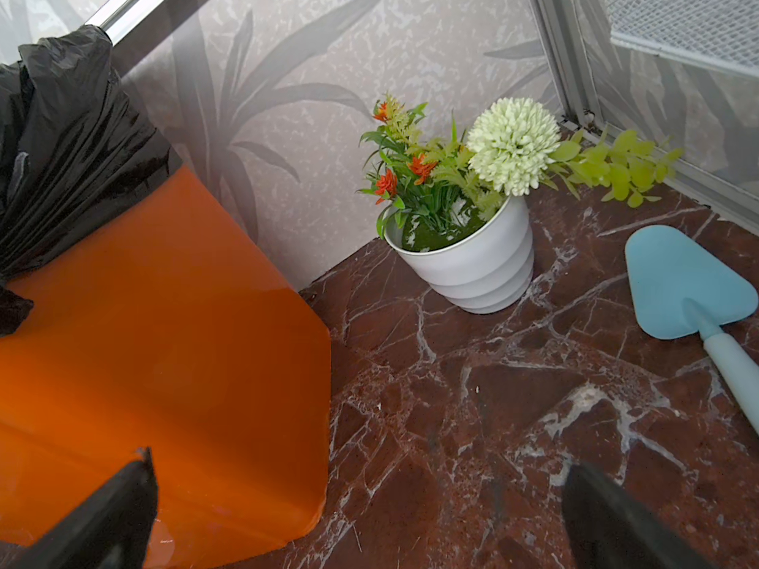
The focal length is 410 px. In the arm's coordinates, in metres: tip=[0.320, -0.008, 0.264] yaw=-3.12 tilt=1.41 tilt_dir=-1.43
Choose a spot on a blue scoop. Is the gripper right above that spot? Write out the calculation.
Blue scoop: pixel (689, 296)
Going straight down, the gripper lands: below the image
Error right in the image ≈ 0.148 m
Error up in the image ≈ 0.180 m
Image right, in the arm's axes = (cos(yaw), sin(yaw)) = (cos(-3.12), sin(-3.12)) = (-1.000, -0.022)
Image up, in the arm's axes = (-sin(yaw), cos(yaw)) = (0.022, -1.000)
Move = error right × image right + error up × image up = 0.148 × (-1.000, -0.022) + 0.180 × (0.022, -1.000) = (-0.144, -0.183) m
Target = tip + move = (0.320, -0.008) + (-0.144, -0.183) = (0.176, -0.191) m
Length of the move = √((-0.144)² + (-0.183)²) = 0.233 m
Lined up (within 0.02 m)? 0.233 ≥ 0.02, so no
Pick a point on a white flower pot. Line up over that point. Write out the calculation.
White flower pot: pixel (481, 270)
Going straight down, the gripper lands: below the image
Error right in the image ≈ 0.018 m
Error up in the image ≈ 0.221 m
Image right, in the arm's axes = (cos(yaw), sin(yaw)) = (cos(-3.12), sin(-3.12)) = (-1.000, -0.022)
Image up, in the arm's axes = (-sin(yaw), cos(yaw)) = (0.022, -1.000)
Move = error right × image right + error up × image up = 0.018 × (-1.000, -0.022) + 0.221 × (0.022, -1.000) = (-0.013, -0.221) m
Target = tip + move = (0.320, -0.008) + (-0.013, -0.221) = (0.307, -0.229) m
Length of the move = √((-0.013)² + (-0.221)²) = 0.221 m
Lined up to begin with (within 0.02 m)? 0.221 ≥ 0.02, so no
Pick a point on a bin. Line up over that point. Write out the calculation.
Bin: pixel (170, 352)
Going straight down, the gripper lands: below the image
Error right in the image ≈ -0.181 m
Error up in the image ≈ 0.142 m
Image right, in the arm's axes = (cos(yaw), sin(yaw)) = (cos(-3.12), sin(-3.12)) = (-1.000, -0.022)
Image up, in the arm's axes = (-sin(yaw), cos(yaw)) = (0.022, -1.000)
Move = error right × image right + error up × image up = -0.181 × (-1.000, -0.022) + 0.142 × (0.022, -1.000) = (0.184, -0.138) m
Target = tip + move = (0.320, -0.008) + (0.184, -0.138) = (0.504, -0.146) m
Length of the move = √(0.184² + (-0.138)²) = 0.230 m
Lined up to begin with (within 0.02 m)? 0.230 ≥ 0.02, so no
